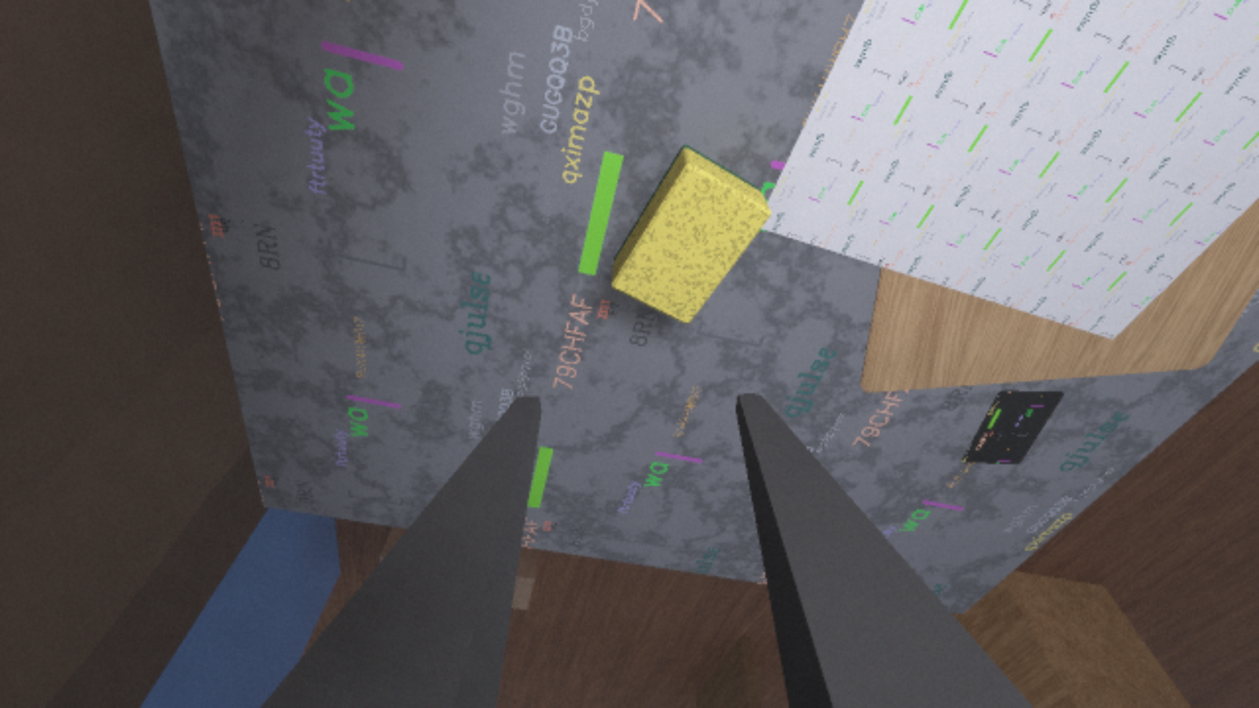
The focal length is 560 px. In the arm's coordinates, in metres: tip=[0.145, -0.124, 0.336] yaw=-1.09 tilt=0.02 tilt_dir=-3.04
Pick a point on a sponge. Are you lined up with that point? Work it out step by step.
Sponge: pixel (689, 235)
Going straight down, the gripper lands at: (637, 135)
Offset right in the picture ≈ 0.031 m
Offset up in the picture ≈ -0.049 m
Picture right, in the arm's axes = (cos(yaw), sin(yaw)) = (cos(-1.09), sin(-1.09)) = (0.462, -0.887)
Picture up, in the arm's axes = (-sin(yaw), cos(yaw)) = (0.887, 0.462)
Move = offset right × picture right + offset up × picture up = 0.031 × (0.462, -0.887) + (-0.049) × (0.887, 0.462) = (-0.029, -0.050) m
Goal = tip + move = (0.145, -0.124) + (-0.029, -0.050) = (0.116, -0.174) m
Distance to move = √((-0.029)² + (-0.050)²) = 0.058 m
Lined up (within 0.02 m)? 0.058 ≥ 0.02, so no
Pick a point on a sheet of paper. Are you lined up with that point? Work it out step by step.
Sheet of paper: pixel (1033, 148)
Going straight down, the gripper lands at: (637, 135)
Offset right in the picture ≈ 0.242 m
Offset up in the picture ≈ -0.012 m
Picture right, in the arm's axes = (cos(yaw), sin(yaw)) = (cos(-1.09), sin(-1.09)) = (0.462, -0.887)
Picture up, in the arm's axes = (-sin(yaw), cos(yaw)) = (0.887, 0.462)
Move = offset right × picture right + offset up × picture up = 0.242 × (0.462, -0.887) + (-0.012) × (0.887, 0.462) = (0.101, -0.220) m
Goal = tip + move = (0.145, -0.124) + (0.101, -0.220) = (0.246, -0.344) m
Distance to move = √(0.101² + (-0.220)²) = 0.242 m
Lined up (within 0.02 m)? 0.242 ≥ 0.02, so no
